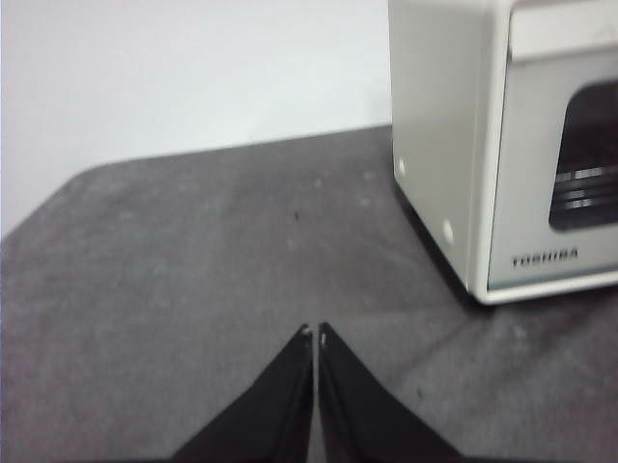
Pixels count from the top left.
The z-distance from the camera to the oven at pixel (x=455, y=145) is 0.267 m.
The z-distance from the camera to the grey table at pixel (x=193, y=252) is 0.436 m.
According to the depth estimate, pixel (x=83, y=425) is 0.269 m from the camera.
